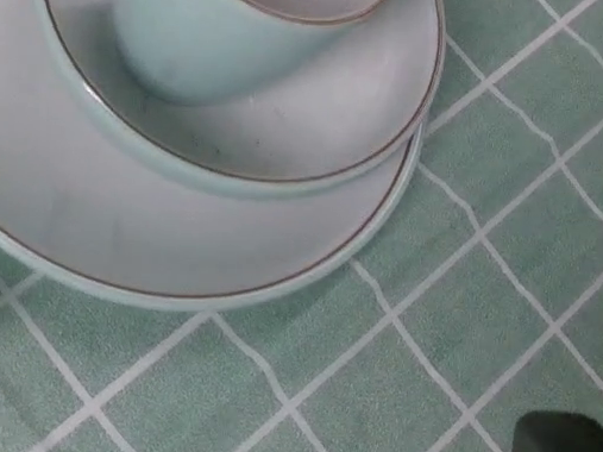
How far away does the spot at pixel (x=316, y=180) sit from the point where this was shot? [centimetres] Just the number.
30.8
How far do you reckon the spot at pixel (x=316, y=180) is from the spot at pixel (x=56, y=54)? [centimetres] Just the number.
8.1
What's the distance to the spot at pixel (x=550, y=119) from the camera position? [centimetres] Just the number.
41.2
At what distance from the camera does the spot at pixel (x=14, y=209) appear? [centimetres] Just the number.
30.3
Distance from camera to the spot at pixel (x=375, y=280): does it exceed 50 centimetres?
no
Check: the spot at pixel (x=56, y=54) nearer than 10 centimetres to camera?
no
